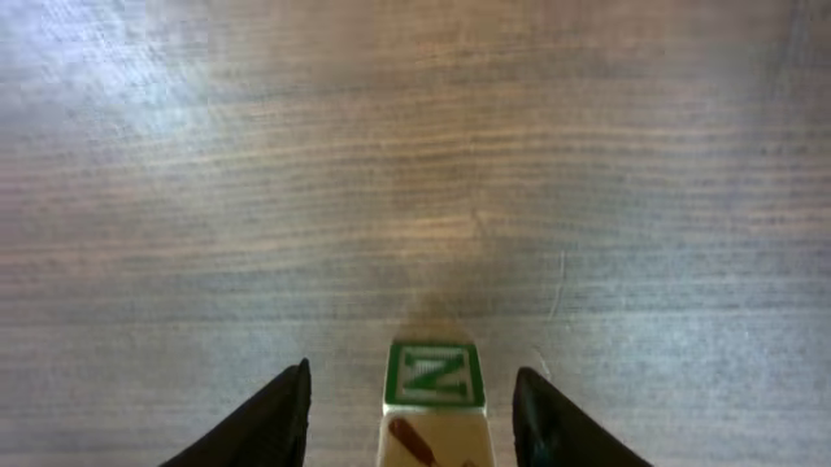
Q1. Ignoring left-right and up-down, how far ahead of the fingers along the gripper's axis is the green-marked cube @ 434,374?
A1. The green-marked cube @ 434,374: 1 in.

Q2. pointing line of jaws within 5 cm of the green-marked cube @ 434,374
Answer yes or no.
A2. yes

